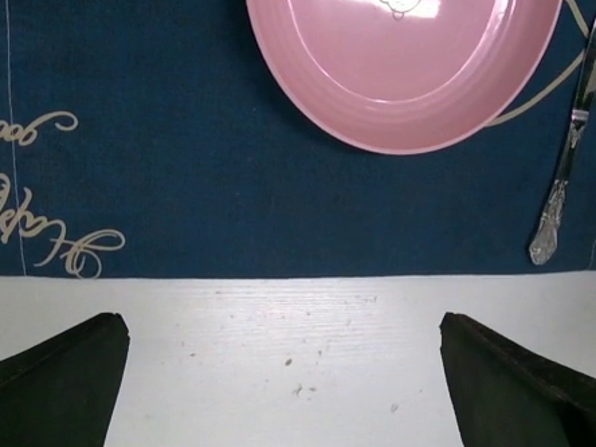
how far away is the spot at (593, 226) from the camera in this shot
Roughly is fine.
approx. 17 inches
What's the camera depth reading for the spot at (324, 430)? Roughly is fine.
approx. 16 inches
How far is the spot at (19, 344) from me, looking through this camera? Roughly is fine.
approx. 13 inches
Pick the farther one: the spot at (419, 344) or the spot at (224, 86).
the spot at (419, 344)
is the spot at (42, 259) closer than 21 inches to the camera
yes
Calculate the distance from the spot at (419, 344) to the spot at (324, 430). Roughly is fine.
approx. 4 inches
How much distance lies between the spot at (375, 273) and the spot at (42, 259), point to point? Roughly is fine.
approx. 9 inches
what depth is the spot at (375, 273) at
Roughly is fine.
approx. 15 inches
